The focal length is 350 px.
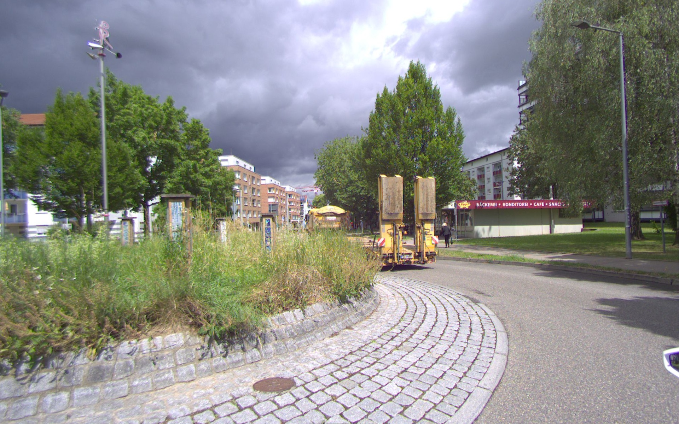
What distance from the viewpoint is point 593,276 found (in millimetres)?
9936

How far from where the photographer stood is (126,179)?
21.1 metres

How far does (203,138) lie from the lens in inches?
1360

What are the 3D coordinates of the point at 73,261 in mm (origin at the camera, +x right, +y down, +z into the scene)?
(-2716, 452, 3512)

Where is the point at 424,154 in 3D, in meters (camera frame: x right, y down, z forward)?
(4.29, -2.99, 18.21)

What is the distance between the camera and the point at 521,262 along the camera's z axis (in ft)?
45.2

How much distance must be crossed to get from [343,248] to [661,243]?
18.0 m

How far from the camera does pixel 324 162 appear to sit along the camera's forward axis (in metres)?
74.8

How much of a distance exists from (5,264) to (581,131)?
783 inches

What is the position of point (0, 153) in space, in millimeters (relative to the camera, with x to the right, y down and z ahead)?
(-21411, -3653, 21812)

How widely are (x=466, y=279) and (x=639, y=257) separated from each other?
728cm

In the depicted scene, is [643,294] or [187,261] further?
[643,294]

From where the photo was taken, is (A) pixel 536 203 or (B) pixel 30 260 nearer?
(B) pixel 30 260

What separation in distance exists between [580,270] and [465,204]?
20.3m

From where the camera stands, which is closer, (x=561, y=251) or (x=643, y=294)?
(x=643, y=294)

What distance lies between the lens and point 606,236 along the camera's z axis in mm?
20849

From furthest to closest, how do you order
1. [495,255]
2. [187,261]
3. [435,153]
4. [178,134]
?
[178,134], [435,153], [495,255], [187,261]

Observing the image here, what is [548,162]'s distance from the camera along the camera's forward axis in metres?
17.5

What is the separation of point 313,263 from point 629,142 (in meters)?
15.7

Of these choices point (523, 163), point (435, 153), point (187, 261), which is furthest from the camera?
point (523, 163)

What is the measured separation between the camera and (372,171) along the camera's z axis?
66.7ft

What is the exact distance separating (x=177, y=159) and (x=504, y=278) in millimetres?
26544

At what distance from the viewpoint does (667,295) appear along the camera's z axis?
290 inches
